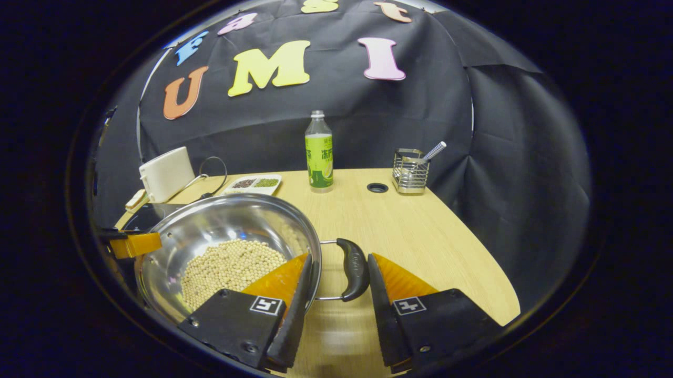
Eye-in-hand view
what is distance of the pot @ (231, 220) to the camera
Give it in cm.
22.9 cm
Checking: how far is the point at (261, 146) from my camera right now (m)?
0.601 m
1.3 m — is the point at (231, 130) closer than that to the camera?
yes
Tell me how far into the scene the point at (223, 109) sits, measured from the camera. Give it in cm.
51.0 cm
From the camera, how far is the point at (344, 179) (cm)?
48.1 cm
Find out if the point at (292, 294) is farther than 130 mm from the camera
no
